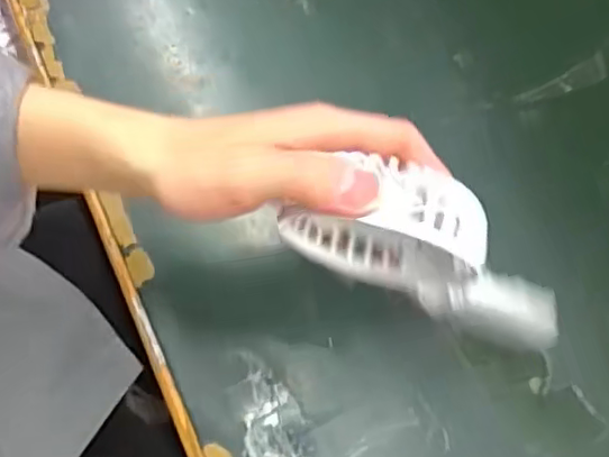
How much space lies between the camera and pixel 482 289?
33.6cm

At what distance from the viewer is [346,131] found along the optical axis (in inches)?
11.83

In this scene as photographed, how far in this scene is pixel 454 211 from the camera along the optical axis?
280 millimetres

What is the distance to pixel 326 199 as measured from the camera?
0.851 feet

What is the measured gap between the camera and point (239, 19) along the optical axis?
0.588 m

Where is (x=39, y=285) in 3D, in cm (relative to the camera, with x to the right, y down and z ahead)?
(-21.9, 4.5, 55.5)

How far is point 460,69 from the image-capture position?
486mm

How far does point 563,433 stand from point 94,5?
16.81 inches

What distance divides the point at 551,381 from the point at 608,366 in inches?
1.44

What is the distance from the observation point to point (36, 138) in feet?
1.001

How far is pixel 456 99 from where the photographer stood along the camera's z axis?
0.487 m

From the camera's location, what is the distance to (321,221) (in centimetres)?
33.2

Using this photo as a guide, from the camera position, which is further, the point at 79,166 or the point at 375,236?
the point at 375,236

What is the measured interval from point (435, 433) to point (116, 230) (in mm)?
229

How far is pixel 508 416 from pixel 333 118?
213mm

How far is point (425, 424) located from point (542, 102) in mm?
229

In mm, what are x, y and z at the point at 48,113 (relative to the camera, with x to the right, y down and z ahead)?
(-119, -54, 306)

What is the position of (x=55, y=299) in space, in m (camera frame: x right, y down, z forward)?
(-0.207, 0.057, 0.560)

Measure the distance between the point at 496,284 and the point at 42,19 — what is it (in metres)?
0.368
